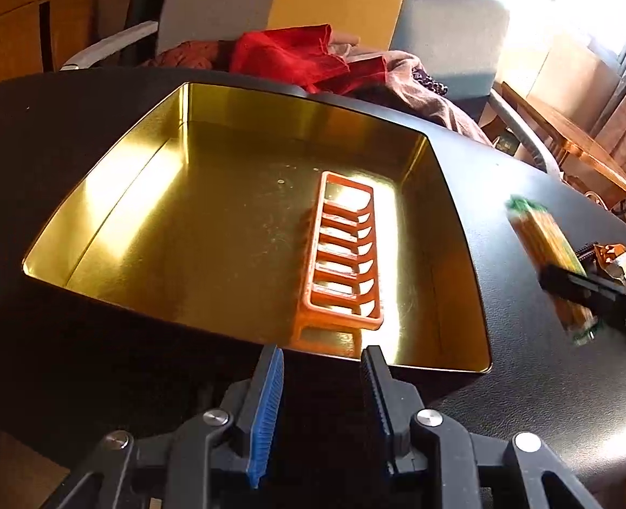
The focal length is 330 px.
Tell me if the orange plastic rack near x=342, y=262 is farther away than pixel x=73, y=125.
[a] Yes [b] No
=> b
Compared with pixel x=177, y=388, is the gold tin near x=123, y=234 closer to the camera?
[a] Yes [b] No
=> b
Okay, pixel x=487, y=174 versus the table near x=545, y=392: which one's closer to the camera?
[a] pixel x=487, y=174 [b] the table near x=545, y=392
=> b
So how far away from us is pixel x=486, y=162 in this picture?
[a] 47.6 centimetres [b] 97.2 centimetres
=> a
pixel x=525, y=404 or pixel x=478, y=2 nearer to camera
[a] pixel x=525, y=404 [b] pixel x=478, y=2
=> a
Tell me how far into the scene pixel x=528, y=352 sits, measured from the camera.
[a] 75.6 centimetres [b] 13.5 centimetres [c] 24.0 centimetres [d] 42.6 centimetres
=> c
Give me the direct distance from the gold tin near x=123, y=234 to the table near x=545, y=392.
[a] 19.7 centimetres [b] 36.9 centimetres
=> b
